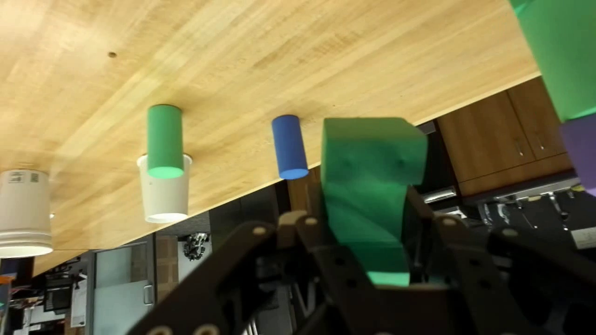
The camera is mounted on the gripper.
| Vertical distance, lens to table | 20.5 cm |
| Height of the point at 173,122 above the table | 1.9 cm |
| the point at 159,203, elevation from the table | 7.8 cm |
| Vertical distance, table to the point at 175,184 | 5.4 cm |
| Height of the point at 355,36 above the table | 0.0 cm |
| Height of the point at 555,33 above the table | 9.6 cm |
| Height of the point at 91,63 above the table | 0.0 cm |
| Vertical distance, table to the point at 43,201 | 4.3 cm |
